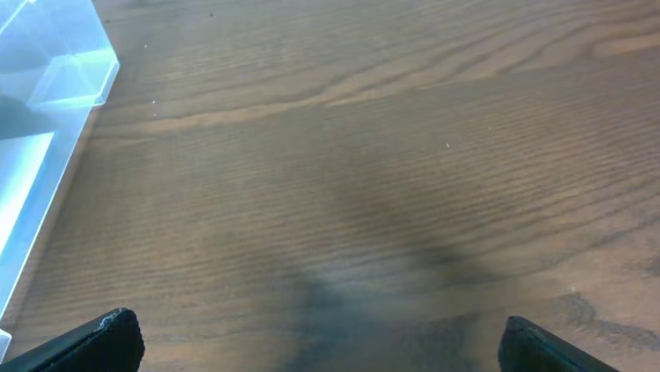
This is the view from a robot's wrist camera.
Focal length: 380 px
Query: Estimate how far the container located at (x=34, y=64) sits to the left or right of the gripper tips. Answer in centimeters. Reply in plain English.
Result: Lining my fingers up with the container takes a sideways move of 28cm to the left.
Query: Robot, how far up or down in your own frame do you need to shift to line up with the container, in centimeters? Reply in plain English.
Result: In the gripper's frame, the container sits relative to its pointing line, up or down, at 5cm up.
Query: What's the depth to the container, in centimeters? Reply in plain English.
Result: The scene depth at the container is 37cm.
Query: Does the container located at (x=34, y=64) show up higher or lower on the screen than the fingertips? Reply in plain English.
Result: In the camera image, the container located at (x=34, y=64) appears higher than the fingertips.
